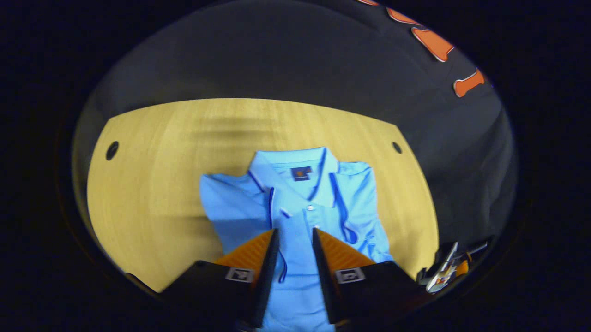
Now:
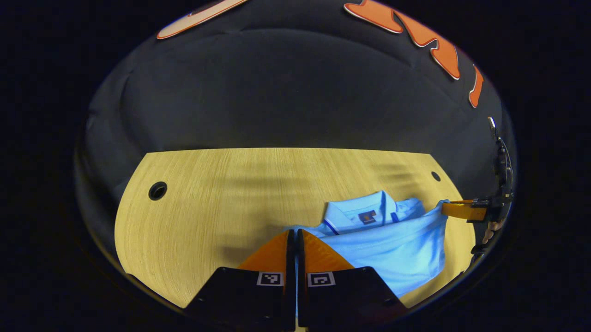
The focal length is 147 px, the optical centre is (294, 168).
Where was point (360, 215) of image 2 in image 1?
[292, 169]
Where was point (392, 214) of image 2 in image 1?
[331, 174]
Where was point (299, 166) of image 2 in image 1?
[237, 116]
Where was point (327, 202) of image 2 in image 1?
[256, 151]
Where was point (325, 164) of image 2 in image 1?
[266, 115]
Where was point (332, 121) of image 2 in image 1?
[277, 70]
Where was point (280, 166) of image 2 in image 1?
[218, 116]
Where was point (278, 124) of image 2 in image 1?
[219, 74]
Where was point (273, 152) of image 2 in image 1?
[216, 103]
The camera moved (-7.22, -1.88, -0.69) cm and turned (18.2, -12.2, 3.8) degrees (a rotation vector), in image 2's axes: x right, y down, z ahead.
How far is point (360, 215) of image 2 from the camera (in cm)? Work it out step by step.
In image 1: (292, 169)
Lens distortion: too large to triangulate
Depth ≈ 24.4 cm
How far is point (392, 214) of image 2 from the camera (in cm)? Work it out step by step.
In image 1: (331, 174)
Lens distortion: too large to triangulate
Depth ≈ 23.9 cm
